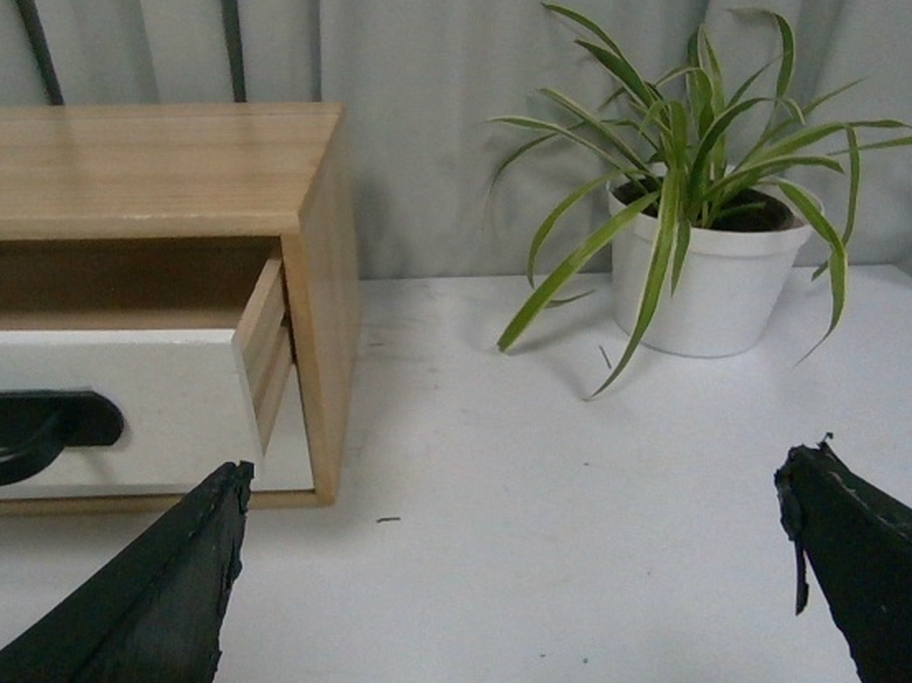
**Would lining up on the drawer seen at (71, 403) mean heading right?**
No.

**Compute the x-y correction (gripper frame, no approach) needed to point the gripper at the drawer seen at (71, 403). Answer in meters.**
Shift 0.154 m to the left and 0.090 m down.

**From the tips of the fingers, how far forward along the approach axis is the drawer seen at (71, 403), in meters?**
The drawer seen at (71, 403) is 0.135 m ahead.

